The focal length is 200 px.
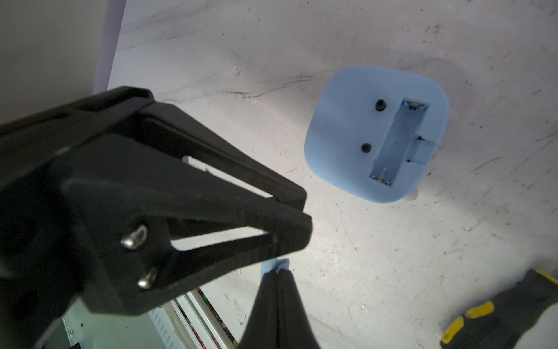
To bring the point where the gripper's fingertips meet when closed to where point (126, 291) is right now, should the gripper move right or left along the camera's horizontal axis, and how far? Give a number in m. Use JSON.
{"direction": "left", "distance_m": 0.054}

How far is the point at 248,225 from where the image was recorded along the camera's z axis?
73mm

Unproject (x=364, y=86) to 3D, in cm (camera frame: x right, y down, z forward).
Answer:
(6.7, -5.8, 14.6)

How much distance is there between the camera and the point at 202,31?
287mm

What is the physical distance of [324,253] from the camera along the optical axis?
204mm

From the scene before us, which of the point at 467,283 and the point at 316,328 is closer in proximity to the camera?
the point at 467,283

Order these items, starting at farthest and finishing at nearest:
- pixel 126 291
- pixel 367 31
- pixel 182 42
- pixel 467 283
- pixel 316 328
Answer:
pixel 182 42 > pixel 316 328 > pixel 367 31 > pixel 467 283 > pixel 126 291

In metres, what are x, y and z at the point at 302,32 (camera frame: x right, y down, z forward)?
(0.029, -0.137, 0.210)

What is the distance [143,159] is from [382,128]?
0.145 meters

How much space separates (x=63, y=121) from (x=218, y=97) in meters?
0.225

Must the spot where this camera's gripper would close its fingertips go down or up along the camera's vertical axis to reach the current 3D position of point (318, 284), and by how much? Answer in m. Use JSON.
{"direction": "down", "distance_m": 0.062}

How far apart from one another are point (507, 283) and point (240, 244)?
0.194 metres

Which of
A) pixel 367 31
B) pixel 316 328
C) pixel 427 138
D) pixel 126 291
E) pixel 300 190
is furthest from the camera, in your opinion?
pixel 316 328

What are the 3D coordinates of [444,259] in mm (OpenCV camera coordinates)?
(135, 66, 156)

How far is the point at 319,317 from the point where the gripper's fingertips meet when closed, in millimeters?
156

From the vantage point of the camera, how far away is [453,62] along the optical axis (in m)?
0.150

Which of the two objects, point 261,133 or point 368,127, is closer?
point 368,127

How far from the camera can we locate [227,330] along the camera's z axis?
0.298m

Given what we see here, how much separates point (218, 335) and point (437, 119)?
0.361m

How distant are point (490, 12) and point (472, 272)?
17.7 cm

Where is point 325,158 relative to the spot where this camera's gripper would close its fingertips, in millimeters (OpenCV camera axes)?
(41, -60, 67)

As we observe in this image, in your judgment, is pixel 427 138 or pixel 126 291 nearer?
pixel 126 291

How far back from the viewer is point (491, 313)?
132mm

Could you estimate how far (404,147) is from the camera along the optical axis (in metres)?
0.142

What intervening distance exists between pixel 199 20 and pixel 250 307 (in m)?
0.383

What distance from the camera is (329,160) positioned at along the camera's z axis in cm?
16.1

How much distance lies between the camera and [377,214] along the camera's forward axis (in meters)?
0.179
